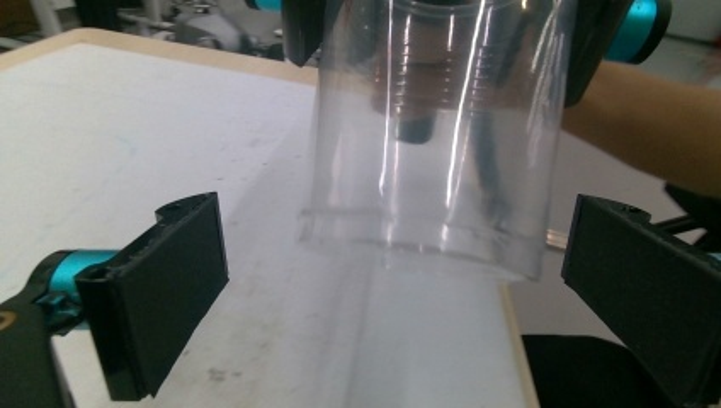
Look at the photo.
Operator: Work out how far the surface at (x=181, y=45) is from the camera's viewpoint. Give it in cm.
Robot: 57.8
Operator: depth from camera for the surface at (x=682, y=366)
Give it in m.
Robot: 0.065
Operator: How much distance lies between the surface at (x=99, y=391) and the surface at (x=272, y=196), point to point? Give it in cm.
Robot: 16.8
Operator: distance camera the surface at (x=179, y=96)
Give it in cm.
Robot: 40.7
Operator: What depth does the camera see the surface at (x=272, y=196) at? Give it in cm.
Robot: 30.1
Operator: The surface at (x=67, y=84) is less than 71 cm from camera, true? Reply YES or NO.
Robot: YES
